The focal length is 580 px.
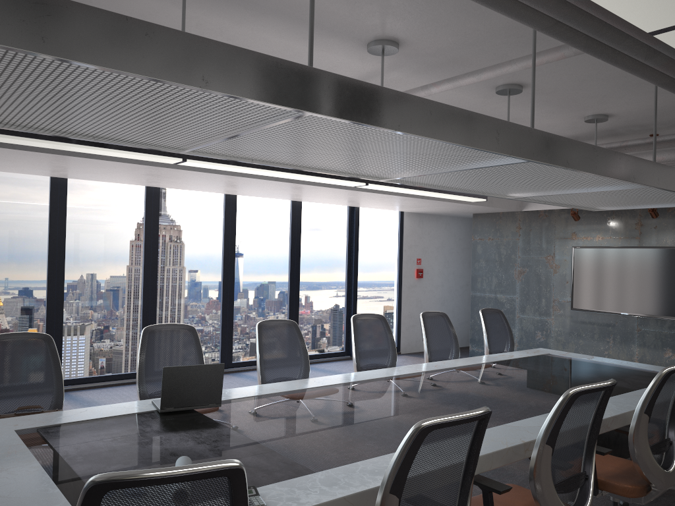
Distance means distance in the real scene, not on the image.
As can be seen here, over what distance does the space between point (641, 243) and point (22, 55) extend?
26.5ft

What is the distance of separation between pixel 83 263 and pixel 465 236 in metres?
7.17

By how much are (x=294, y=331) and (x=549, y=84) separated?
3.26 m

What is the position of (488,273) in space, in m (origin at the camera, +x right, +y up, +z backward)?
(2.59, -0.35, -10.06)

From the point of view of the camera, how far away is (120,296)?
24.6ft

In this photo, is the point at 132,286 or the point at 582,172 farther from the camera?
the point at 132,286

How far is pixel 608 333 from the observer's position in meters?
8.39

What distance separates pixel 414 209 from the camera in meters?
9.89

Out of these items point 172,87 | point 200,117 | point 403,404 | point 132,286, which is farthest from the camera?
point 132,286

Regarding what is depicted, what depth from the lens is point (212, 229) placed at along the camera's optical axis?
27.2 feet

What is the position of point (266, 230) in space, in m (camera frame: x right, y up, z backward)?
(-1.07, 0.33, -8.83)

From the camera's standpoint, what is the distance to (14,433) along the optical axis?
296 centimetres

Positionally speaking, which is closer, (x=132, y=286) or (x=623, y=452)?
(x=623, y=452)

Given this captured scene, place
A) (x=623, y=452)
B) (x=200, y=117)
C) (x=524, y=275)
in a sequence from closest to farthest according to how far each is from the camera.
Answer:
1. (x=200, y=117)
2. (x=623, y=452)
3. (x=524, y=275)

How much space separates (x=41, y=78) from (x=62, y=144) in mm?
2298

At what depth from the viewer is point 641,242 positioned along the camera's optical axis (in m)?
8.07

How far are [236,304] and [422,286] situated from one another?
381 centimetres

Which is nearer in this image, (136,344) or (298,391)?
(298,391)

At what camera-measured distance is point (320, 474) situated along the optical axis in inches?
99.1

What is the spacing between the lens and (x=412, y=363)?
9.56 meters

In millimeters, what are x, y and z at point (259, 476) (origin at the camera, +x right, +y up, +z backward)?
(-333, -952, -2493)

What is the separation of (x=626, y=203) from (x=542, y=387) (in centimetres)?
252

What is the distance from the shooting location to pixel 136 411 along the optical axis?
345 cm
